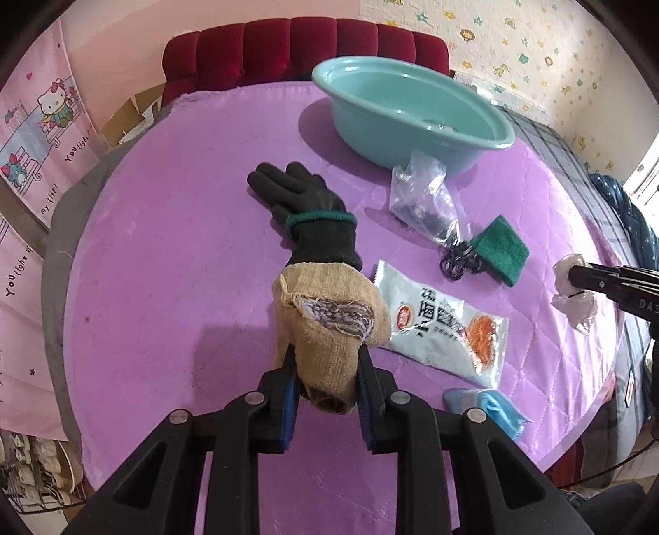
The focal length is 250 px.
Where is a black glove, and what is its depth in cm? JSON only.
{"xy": [314, 218], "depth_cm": 18.5}
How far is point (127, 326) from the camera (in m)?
0.175
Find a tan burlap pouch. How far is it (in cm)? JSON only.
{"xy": [330, 311], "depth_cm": 10.7}
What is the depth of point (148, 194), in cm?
23.6
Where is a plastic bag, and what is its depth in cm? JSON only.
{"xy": [440, 331], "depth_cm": 18.0}
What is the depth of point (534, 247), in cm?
24.6
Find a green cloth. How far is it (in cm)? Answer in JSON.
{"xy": [502, 250], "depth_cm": 22.9}
